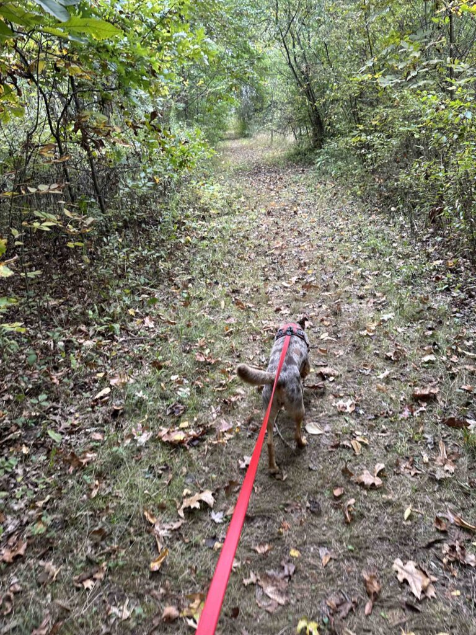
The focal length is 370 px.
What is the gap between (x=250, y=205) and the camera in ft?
38.8

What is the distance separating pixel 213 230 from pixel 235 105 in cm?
614

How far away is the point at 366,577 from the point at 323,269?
17.5 ft

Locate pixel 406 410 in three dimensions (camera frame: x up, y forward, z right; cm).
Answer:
(-97, 381, 175)

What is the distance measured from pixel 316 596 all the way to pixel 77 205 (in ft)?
19.9

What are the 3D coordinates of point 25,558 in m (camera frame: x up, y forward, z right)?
(-1.79, 2.73, -1.58)

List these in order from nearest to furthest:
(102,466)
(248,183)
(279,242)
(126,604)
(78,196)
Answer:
(126,604)
(102,466)
(78,196)
(279,242)
(248,183)

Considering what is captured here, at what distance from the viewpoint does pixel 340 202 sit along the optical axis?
10.9m

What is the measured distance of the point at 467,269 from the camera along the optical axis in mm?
5715

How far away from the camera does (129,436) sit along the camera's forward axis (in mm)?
3760

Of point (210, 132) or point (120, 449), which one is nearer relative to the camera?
point (120, 449)

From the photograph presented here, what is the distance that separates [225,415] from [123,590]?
1824mm

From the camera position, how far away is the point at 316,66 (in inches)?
609

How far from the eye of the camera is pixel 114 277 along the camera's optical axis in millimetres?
6305

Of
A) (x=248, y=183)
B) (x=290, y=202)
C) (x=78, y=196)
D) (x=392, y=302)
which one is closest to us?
(x=392, y=302)

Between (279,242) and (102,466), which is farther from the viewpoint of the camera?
(279,242)

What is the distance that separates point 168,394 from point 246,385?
94 centimetres

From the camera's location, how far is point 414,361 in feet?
14.5

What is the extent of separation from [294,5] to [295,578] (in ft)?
64.6

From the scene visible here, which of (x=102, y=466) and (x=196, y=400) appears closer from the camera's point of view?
(x=102, y=466)

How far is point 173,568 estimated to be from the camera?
271 cm

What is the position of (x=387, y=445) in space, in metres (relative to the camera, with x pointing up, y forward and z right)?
(-1.22, 3.49, 1.42)

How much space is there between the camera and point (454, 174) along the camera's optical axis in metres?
5.79
